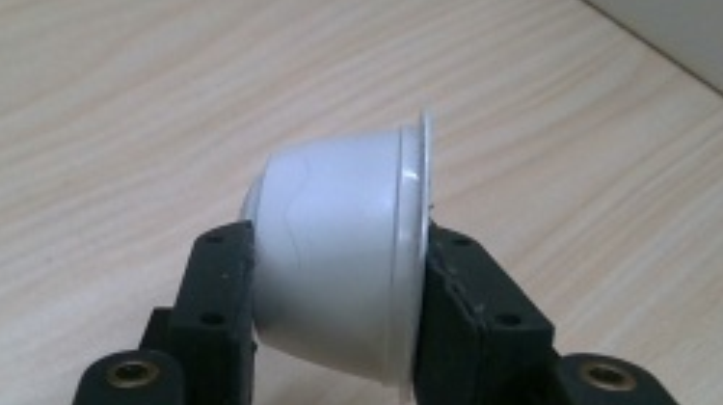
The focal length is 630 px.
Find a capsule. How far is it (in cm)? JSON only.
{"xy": [345, 258], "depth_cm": 9.4}
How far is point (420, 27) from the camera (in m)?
0.244
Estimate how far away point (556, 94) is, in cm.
22.8
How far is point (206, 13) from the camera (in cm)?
23.8
